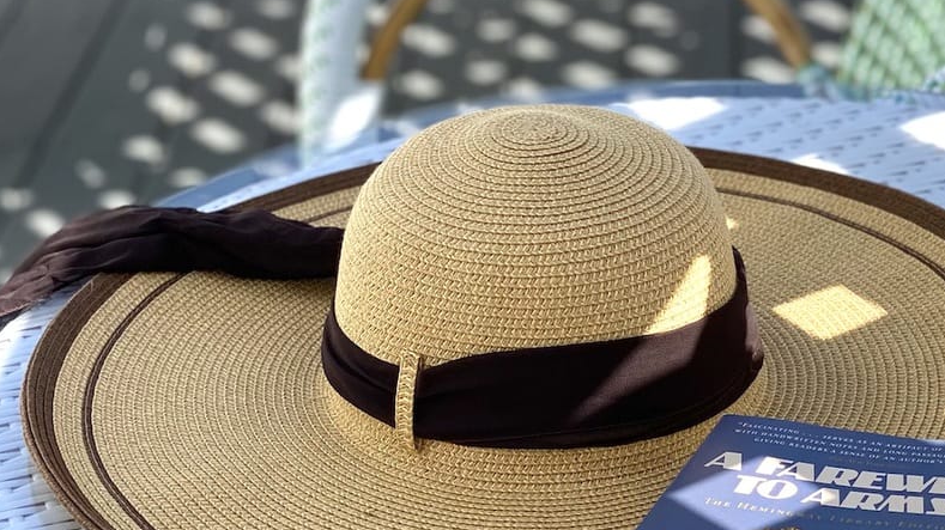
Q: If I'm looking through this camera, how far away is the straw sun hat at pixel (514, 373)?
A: 102cm.
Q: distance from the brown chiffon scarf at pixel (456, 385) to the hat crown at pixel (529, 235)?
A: 7cm.
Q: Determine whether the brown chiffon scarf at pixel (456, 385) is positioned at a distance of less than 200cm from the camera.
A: Yep.
